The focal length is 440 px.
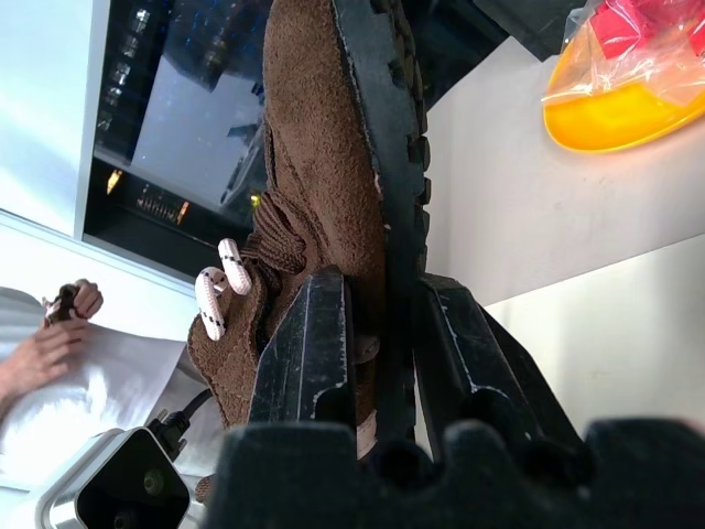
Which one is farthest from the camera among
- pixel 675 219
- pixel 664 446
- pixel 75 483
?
pixel 675 219

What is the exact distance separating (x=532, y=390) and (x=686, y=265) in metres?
0.247

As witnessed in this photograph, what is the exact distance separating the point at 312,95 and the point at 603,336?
0.844 ft

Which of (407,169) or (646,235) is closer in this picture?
(407,169)

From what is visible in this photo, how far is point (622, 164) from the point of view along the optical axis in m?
0.316

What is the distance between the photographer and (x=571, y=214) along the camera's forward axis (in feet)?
1.125

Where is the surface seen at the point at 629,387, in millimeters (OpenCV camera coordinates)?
(159, 70, 242)

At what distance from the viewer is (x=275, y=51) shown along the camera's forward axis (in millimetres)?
99

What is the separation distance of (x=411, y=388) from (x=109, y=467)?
0.124 metres

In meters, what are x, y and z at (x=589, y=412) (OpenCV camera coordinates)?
(0.143, 0.088, 0.254)

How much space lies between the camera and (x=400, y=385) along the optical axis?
101mm

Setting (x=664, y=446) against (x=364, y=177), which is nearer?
(x=664, y=446)

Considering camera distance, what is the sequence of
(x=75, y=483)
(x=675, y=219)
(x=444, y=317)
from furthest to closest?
(x=675, y=219) → (x=75, y=483) → (x=444, y=317)

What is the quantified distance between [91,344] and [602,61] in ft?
2.910

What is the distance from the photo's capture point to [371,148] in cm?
8.7

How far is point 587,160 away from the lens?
34.8 centimetres

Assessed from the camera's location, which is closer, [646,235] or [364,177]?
[364,177]

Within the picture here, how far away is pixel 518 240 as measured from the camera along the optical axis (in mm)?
382

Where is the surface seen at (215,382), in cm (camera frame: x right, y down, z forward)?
(-4.0, 3.7, 13.2)

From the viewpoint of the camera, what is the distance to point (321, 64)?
89 mm

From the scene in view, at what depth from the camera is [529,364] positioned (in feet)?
0.222

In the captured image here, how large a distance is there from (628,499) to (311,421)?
0.128 ft

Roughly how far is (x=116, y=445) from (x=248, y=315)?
0.092 metres
